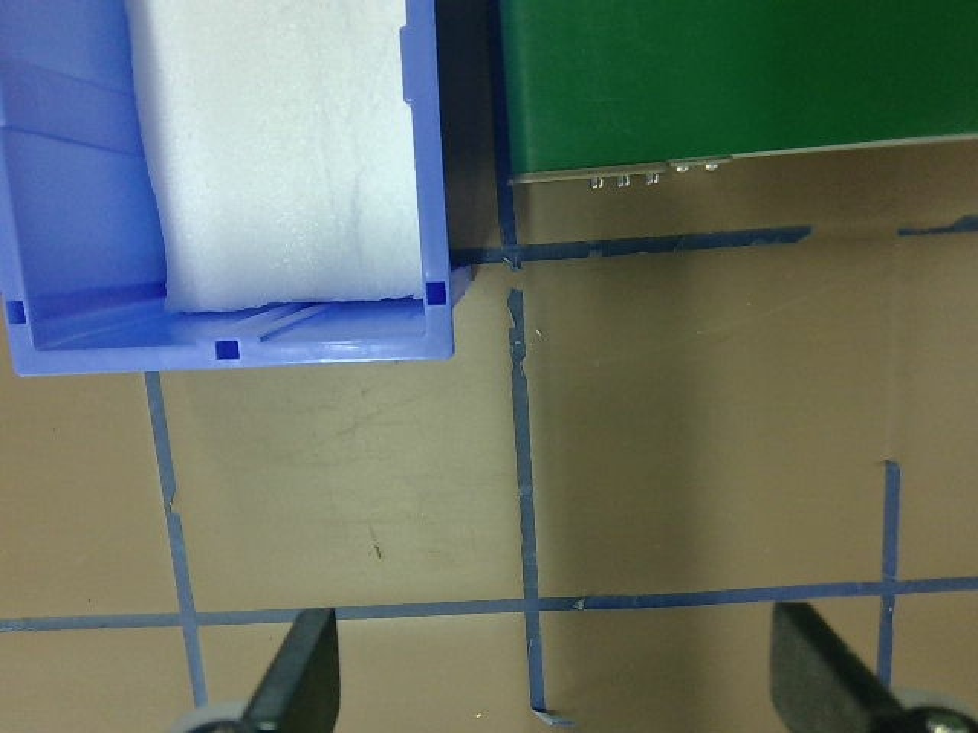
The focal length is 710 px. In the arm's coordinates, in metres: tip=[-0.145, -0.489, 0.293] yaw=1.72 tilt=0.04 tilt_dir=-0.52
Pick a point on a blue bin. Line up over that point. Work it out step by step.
Blue bin: at (83, 266)
Where the gripper would land: (526, 391)
Error right in the picture ≈ -0.223 m
Error up in the picture ≈ 0.084 m
Picture right, in the arm's axes = (cos(yaw), sin(yaw)) = (cos(1.72), sin(1.72)) = (-0.149, 0.989)
Picture up, in the arm's axes = (-sin(yaw), cos(yaw)) = (-0.989, -0.149)
Move = error right × picture right + error up × picture up = -0.223 × (-0.149, 0.989) + 0.084 × (-0.989, -0.149) = (-0.050, -0.233) m
Goal = tip + move = (-0.145, -0.489) + (-0.050, -0.233) = (-0.195, -0.722) m
Length of the move = √((-0.050)² + (-0.233)²) = 0.238 m
Lined up to begin with (within 0.02 m)? 0.238 ≥ 0.02, so no
